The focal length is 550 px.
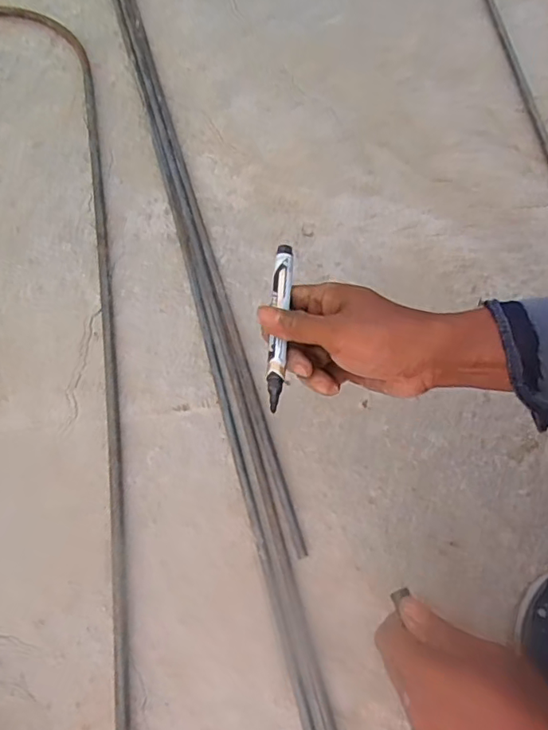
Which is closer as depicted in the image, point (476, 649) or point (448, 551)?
point (476, 649)

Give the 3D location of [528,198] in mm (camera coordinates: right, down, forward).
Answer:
(307, -200, 674)

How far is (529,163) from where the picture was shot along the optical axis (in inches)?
27.54

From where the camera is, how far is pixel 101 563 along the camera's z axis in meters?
0.48

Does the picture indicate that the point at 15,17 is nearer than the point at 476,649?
No

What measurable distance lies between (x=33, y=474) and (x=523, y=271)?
56.5 cm

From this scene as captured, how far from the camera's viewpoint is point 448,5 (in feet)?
2.69

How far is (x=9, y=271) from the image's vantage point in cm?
61.4

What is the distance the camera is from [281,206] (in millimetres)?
665

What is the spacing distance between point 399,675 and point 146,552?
0.24 metres

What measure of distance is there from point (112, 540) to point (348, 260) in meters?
0.39

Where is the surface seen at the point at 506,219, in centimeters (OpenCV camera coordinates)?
(27.6, -17.2, 66.1)

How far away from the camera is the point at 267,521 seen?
0.49m

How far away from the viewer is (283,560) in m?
0.48

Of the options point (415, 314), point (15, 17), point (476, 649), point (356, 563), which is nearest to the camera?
point (476, 649)

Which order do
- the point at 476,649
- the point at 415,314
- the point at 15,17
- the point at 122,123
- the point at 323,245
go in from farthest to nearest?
the point at 15,17
the point at 122,123
the point at 323,245
the point at 415,314
the point at 476,649

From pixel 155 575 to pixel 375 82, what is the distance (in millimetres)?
684

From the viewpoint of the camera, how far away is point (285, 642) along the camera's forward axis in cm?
45.5

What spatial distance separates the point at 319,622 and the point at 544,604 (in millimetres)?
189

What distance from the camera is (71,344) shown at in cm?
57.4

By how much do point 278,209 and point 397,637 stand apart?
1.574 feet

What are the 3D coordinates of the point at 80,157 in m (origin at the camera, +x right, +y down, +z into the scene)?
(-0.239, -0.255, 0.684)

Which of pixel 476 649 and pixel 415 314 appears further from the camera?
pixel 415 314
